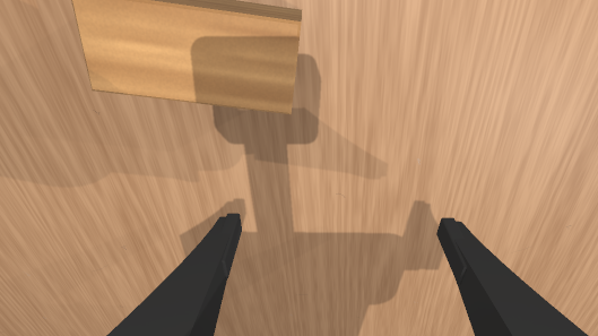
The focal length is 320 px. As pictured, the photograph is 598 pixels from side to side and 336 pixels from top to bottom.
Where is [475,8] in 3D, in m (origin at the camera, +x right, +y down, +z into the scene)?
(0.061, -0.055, 0.111)

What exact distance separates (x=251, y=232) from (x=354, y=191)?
5.7 centimetres

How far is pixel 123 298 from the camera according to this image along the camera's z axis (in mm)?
194

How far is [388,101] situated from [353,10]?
0.119 ft

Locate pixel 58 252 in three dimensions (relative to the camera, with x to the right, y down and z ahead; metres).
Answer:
(-0.128, 0.045, 0.175)

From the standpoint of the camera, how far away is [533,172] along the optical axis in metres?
0.145

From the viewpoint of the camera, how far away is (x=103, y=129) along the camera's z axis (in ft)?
0.451

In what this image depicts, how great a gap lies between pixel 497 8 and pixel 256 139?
0.331 feet

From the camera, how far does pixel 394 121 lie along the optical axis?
0.133 meters

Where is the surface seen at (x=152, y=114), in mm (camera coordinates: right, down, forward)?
(-59, -21, 134)

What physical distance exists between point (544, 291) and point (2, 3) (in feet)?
0.944

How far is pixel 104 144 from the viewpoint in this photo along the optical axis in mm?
141

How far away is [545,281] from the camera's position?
0.183 meters

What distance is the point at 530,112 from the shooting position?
0.130 m

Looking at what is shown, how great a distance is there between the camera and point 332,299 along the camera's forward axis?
0.633ft

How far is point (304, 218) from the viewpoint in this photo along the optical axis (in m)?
0.161
